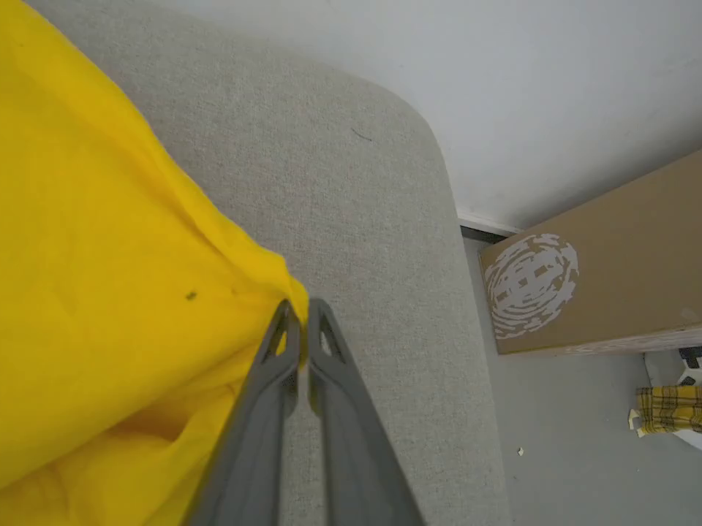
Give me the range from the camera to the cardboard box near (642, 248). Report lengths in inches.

around 23.5 inches

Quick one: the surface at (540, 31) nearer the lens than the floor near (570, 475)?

yes

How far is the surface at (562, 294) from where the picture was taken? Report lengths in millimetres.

around 688 millimetres

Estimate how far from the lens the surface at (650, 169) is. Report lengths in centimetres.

around 68.4 centimetres

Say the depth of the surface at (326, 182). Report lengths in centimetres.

around 26.0 centimetres

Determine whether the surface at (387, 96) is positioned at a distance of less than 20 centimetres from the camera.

no

